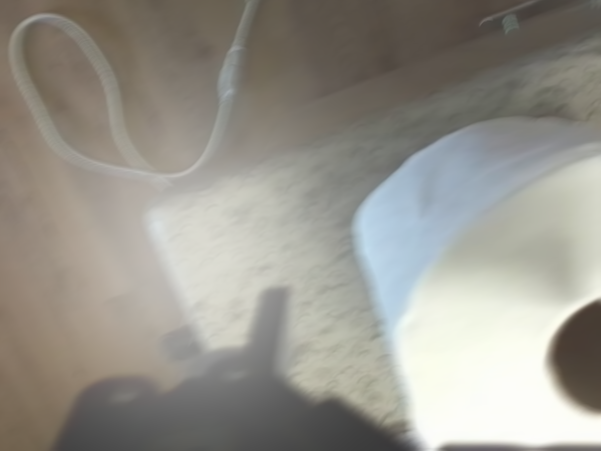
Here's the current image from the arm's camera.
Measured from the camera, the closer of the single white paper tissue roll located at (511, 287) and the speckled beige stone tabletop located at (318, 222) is the single white paper tissue roll.
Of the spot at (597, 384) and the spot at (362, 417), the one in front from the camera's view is the spot at (362, 417).
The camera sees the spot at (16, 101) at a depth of 1173 millimeters.
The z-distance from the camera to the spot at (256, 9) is 1110 millimeters.
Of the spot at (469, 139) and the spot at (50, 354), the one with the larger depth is the spot at (50, 354).
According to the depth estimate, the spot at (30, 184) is 1214 millimeters from the camera.
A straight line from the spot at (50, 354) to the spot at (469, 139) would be 1244 millimeters long.
